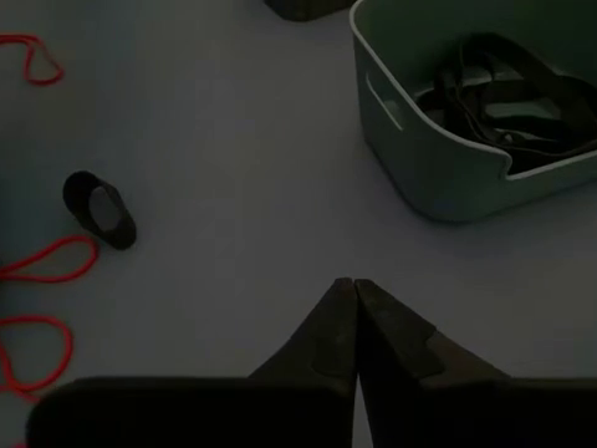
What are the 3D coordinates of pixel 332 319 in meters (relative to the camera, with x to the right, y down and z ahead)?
(0.007, 0.019, 0.079)

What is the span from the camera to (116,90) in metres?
0.329

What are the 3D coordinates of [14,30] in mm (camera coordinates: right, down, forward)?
(-262, -178, 383)

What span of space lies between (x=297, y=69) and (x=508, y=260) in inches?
8.76

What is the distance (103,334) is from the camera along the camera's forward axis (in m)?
0.213

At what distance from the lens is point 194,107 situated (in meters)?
0.313

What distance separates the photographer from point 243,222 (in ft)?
0.819

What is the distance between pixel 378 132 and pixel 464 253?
8.9 centimetres

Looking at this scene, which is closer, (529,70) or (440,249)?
(440,249)

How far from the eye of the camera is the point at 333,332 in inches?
2.84

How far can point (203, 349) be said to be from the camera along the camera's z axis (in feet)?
0.676

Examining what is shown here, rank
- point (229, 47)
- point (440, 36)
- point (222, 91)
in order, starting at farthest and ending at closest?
1. point (229, 47)
2. point (222, 91)
3. point (440, 36)

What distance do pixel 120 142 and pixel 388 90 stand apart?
0.640ft

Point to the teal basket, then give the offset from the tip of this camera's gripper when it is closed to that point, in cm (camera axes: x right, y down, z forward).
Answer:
[514, 112], offset (14.5, -10.2, 18.4)

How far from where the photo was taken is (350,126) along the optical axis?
0.971 feet

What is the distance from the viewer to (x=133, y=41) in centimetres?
36.8

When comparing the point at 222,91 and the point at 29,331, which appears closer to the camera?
the point at 29,331

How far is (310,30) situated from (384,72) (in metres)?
0.201
